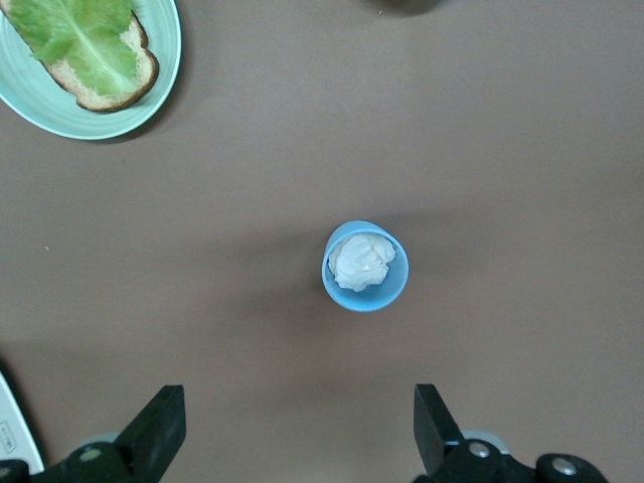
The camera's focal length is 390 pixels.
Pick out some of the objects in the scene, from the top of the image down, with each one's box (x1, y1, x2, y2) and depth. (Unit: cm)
bread slice: [0, 0, 159, 113]; 37.6 cm
light green plate: [0, 0, 181, 140]; 38.8 cm
green lettuce leaf: [9, 0, 137, 96]; 35.6 cm
blue cup: [322, 220, 409, 312]; 38.3 cm
crumpled white paper: [329, 233, 395, 292]; 39.6 cm

